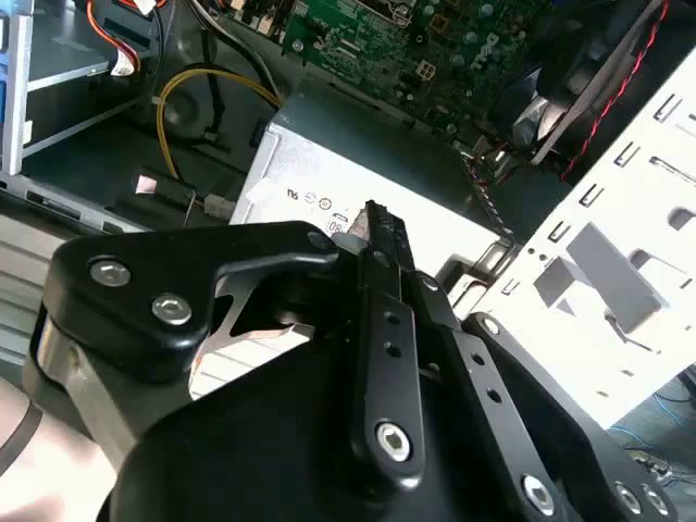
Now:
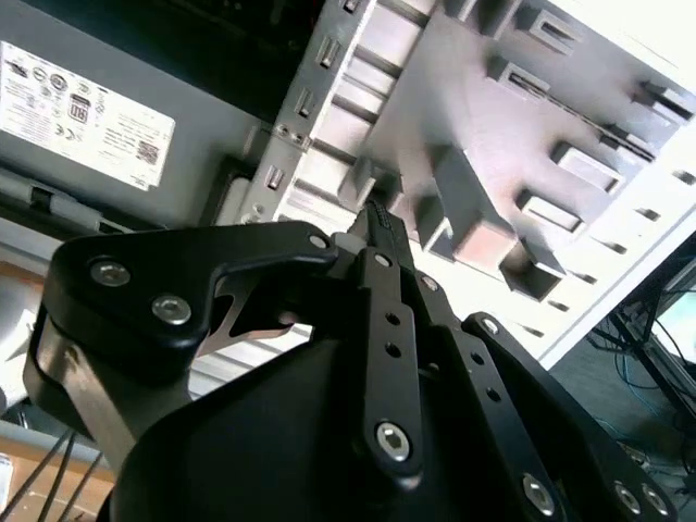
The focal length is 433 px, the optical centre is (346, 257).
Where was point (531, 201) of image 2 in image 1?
[647, 263]
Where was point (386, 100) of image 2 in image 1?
hidden
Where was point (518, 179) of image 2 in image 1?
[635, 242]
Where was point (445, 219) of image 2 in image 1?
[575, 282]
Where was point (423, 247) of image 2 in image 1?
[549, 305]
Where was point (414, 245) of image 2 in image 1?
[527, 297]
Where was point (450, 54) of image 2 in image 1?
hidden
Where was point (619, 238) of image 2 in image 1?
out of view
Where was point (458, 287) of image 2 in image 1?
[562, 333]
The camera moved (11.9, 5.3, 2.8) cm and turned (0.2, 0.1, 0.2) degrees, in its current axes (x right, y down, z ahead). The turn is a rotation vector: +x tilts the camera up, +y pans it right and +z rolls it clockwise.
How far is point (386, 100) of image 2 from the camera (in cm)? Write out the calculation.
In image 1: hidden, so can't triangulate
Estimated depth ≈ 34.2 cm
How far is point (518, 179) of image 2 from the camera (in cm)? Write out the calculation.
In image 1: (635, 242)
Lens distortion: small
With the camera's turn undone = (635, 242) rotated by (-0.2, -0.1, -0.2) degrees = (634, 243)
Parallax in x = 634 - 518 = 116 px
Pixels from centre = 634 - 346 = 288 px
Depth = (focal length · move right - pixels from centre · move ahead) / parallax = (433 · 11.9 - 288 · 2.8) / 116 = (5152.7 - 806.4) / 116 = 4346.3 / 116 = 37.5 cm
